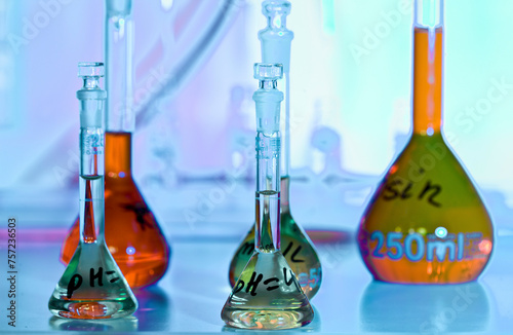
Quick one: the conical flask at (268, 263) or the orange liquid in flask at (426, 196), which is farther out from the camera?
Looks like the orange liquid in flask.
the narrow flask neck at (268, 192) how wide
roughly 1.1 cm
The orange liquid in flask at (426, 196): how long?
Best guess, 14.6 cm.
